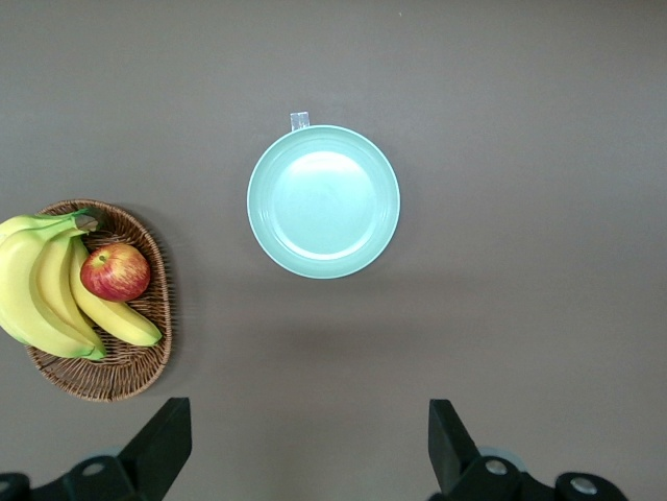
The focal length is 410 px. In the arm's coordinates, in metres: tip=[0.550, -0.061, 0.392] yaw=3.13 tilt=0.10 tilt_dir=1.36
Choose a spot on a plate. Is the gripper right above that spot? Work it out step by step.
Plate: pixel (323, 188)
Spot straight below the gripper: (334, 248)
Gap right in the image ≈ -0.013 m
Gap up in the image ≈ 0.082 m
Image right, in the arm's axes = (cos(yaw), sin(yaw)) = (cos(3.13), sin(3.13)) = (-1.000, 0.012)
Image up, in the arm's axes = (-sin(yaw), cos(yaw)) = (-0.012, -1.000)
Move = gap right × image right + gap up × image up = -0.013 × (-1.000, 0.012) + 0.082 × (-0.012, -1.000) = (0.012, -0.082) m
Goal = tip + move = (0.550, -0.061) + (0.012, -0.082) = (0.562, -0.143) m
Distance to move = √(0.012² + (-0.082)²) = 0.083 m
Lined up (within 0.02 m)? 0.083 ≥ 0.02, so no
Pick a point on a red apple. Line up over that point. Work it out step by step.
Red apple: pixel (117, 270)
Spot straight below the gripper: (334, 248)
Gap right in the image ≈ -0.266 m
Gap up in the image ≈ -0.011 m
Image right, in the arm's axes = (cos(yaw), sin(yaw)) = (cos(3.13), sin(3.13)) = (-1.000, 0.012)
Image up, in the arm's axes = (-sin(yaw), cos(yaw)) = (-0.012, -1.000)
Move = gap right × image right + gap up × image up = -0.266 × (-1.000, 0.012) + (-0.011) × (-0.012, -1.000) = (0.266, 0.008) m
Goal = tip + move = (0.550, -0.061) + (0.266, 0.008) = (0.816, -0.053) m
Distance to move = √(0.266² + 0.008²) = 0.266 m
Lined up before moving (within 0.02 m)? 0.266 ≥ 0.02, so no
